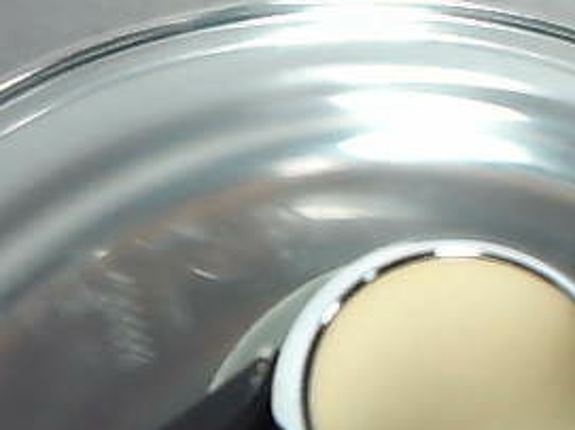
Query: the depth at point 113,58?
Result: About 20.7 cm
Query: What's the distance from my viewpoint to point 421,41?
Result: About 20.9 cm
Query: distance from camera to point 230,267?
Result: About 21.2 cm
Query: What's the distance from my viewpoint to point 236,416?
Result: About 11.0 cm
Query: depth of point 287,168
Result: About 21.4 cm
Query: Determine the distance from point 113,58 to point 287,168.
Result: About 4.2 cm
